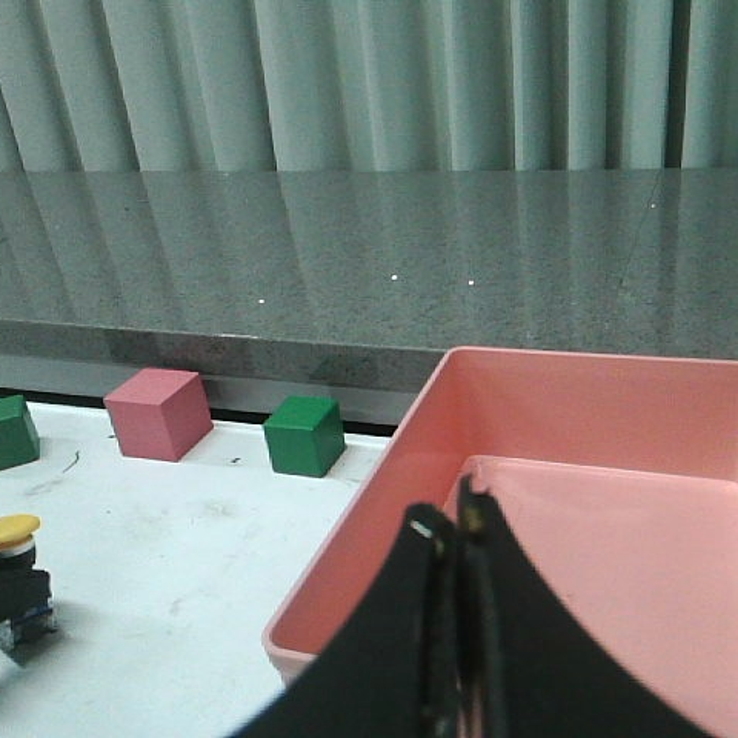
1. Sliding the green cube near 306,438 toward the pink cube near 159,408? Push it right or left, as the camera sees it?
Left.
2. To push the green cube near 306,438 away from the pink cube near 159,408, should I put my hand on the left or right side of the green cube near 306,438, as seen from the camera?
Left.
